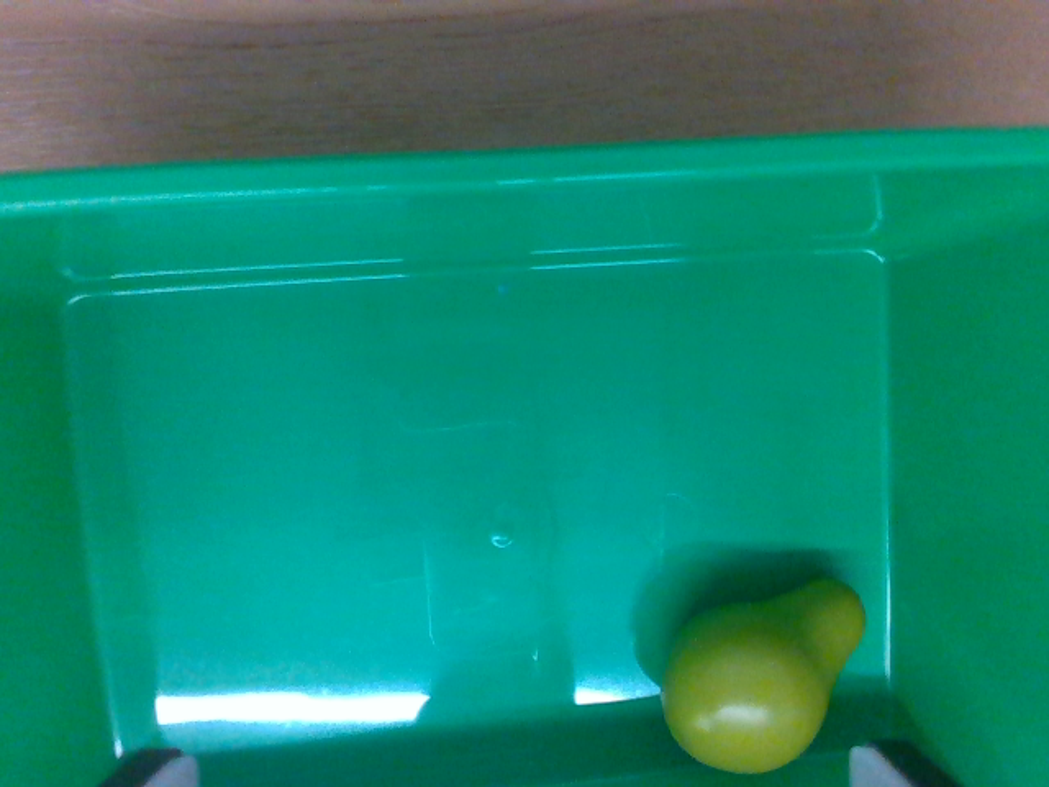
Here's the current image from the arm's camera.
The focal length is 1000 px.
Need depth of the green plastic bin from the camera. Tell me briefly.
0.422 meters, roughly.
